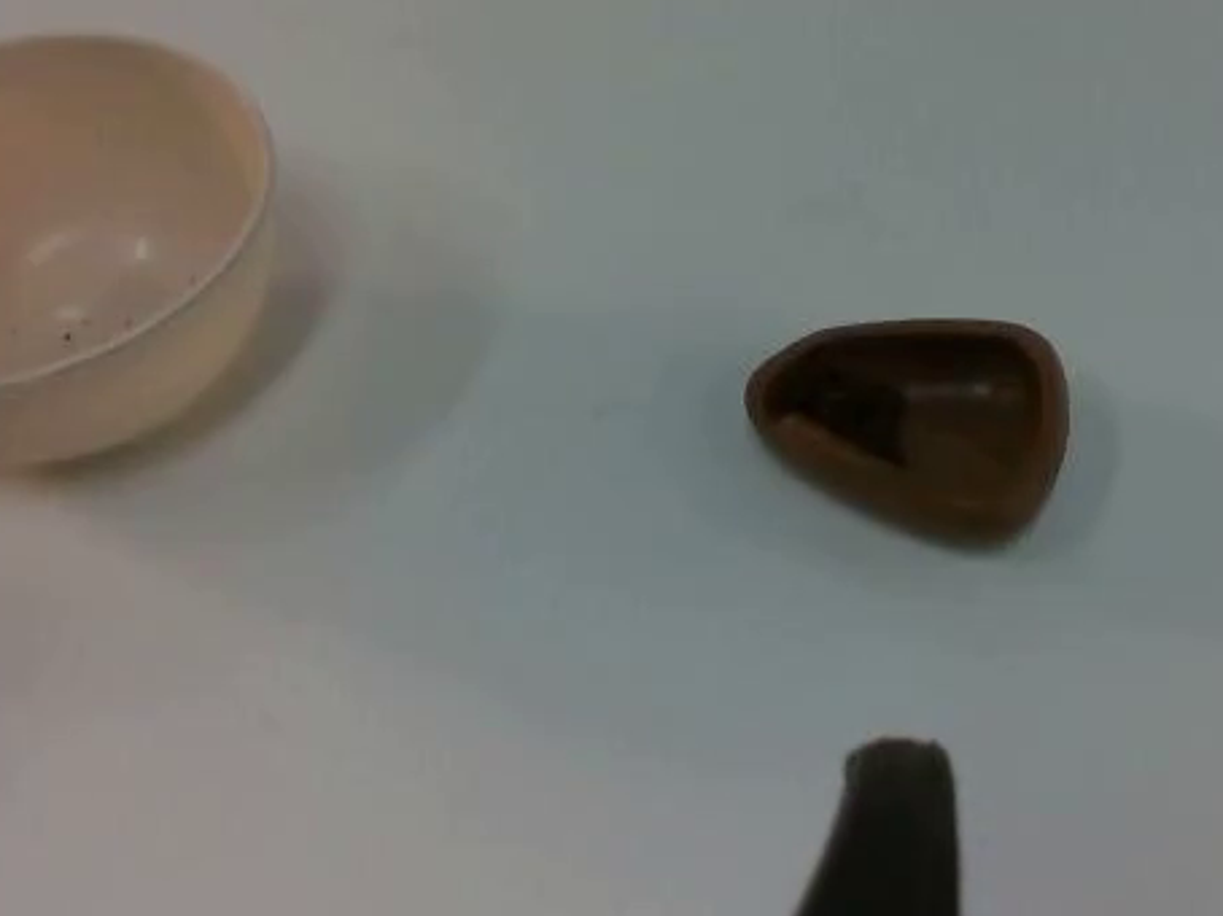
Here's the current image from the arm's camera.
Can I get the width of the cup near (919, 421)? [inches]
3.5 inches.
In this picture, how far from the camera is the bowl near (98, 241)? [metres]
0.536 metres.
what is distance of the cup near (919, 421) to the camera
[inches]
19.5 inches.
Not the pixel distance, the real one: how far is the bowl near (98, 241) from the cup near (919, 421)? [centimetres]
27.3 centimetres.
